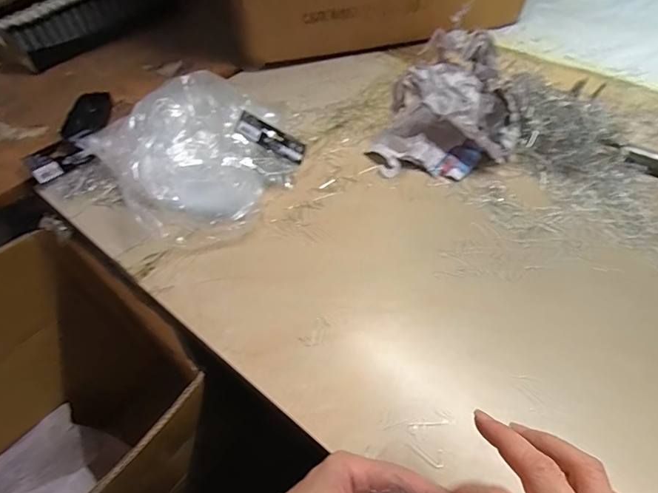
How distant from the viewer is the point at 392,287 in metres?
0.45

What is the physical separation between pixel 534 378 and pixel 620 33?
0.72m

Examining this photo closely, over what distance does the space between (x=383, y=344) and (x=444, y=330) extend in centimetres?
6.4

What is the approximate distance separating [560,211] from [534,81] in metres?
0.18

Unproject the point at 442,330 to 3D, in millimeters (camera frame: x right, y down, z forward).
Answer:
(113, 85, 417)

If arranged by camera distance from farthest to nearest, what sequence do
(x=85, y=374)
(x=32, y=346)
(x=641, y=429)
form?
(x=85, y=374) > (x=32, y=346) > (x=641, y=429)

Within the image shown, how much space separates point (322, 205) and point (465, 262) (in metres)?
0.19

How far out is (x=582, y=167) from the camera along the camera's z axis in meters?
0.55

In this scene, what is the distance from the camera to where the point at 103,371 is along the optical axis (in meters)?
0.84

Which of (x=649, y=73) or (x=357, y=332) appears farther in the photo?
(x=649, y=73)

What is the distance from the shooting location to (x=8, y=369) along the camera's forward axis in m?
0.62

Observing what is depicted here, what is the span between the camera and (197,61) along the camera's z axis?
0.80m

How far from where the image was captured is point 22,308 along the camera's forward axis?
23.14 inches

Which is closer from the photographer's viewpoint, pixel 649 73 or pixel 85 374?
pixel 649 73

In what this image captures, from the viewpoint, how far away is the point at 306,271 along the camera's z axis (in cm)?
47.2

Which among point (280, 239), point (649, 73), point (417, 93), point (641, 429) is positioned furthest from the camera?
point (649, 73)

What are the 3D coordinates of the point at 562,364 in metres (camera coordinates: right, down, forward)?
(0.217, 0.111, 0.387)

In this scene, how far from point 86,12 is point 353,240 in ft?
2.25

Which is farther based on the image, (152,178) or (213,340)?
(152,178)

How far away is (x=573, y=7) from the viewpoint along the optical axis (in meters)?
0.87

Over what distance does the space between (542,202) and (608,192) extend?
7.8 cm

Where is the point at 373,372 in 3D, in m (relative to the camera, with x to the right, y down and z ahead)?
(0.042, 0.120, 0.389)

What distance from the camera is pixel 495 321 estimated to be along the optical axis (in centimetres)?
41.9
